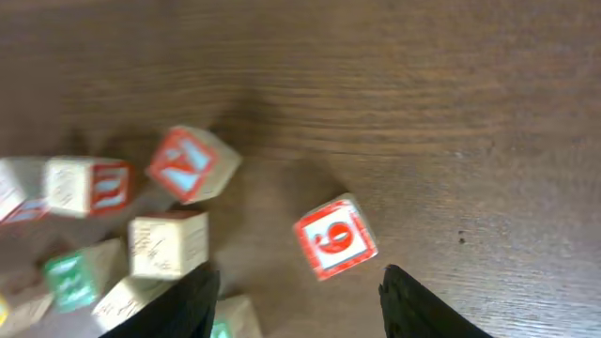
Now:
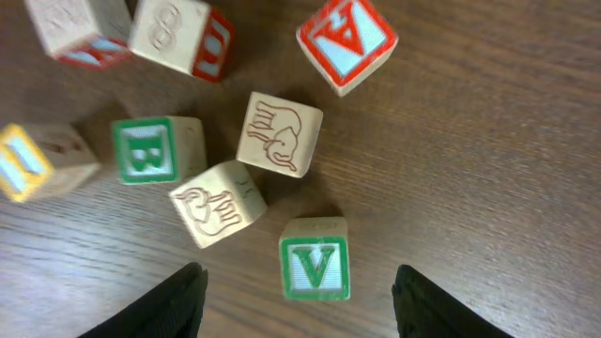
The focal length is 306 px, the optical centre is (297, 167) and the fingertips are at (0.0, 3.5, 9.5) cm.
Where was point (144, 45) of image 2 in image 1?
[54, 201]
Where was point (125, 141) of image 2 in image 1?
[54, 276]
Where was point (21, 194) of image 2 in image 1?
out of view
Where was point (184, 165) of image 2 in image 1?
[101, 285]
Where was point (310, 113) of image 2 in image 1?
[174, 225]
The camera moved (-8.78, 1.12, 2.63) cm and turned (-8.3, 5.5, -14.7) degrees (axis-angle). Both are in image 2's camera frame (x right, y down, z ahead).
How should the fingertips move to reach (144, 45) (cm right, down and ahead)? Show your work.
In image 1: (54, 201)
Lens distortion: small
Without the rotation = (54, 201) rotated by (8.3, -5.5, 14.7) degrees = (5, 85)
Parallax in x = 5 - 144 = -139 px
Pixels from centre = 5 - 297 = -292 px
Depth = (focal length * move right - pixels from centre * move ahead) / parallax = (306 * (-8.78) - (-292) * 2.63) / (-139) = (-2686.68 - (-767.96)) / (-139) = -1918.72 / (-139) = 13.8 cm
Right of the camera = (x - centre x) * depth / focal length = (144 - 297) * 13.8 / 306 = -6.9 cm
Down from the camera = (y - centre y) * depth / focal length = (45 - 167) * 13.8 / 306 = -5.5 cm
Offset = (right, down, depth) - fingertips = (-6.9, -5.5, 13.8) - (0.0, 3.5, 9.5) = (-6.9, -9.0, 4.3) cm
Between the fingers? no
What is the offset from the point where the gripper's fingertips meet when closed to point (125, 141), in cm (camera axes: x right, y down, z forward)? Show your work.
In image 1: (54, 276)
Lens distortion: small
Without the rotation = (54, 276) rotated by (8.3, -5.5, 14.7) degrees = (-6, 164)
Parallax in x = -6 - 125 = -131 px
Pixels from centre = -6 - 297 = -303 px
Depth = (focal length * move right - pixels from centre * move ahead) / parallax = (306 * (-8.78) - (-303) * 2.63) / (-131) = (-2686.68 - (-796.89)) / (-131) = -1889.79 / (-131) = 14.4 cm
Right of the camera = (x - centre x) * depth / focal length = (125 - 297) * 14.4 / 306 = -8.1 cm
Down from the camera = (y - centre y) * depth / focal length = (141 - 167) * 14.4 / 306 = -1.2 cm
Offset = (right, down, depth) - fingertips = (-8.1, -1.2, 14.4) - (0.0, 3.5, 9.5) = (-8.1, -4.7, 4.9) cm
Between the fingers? no
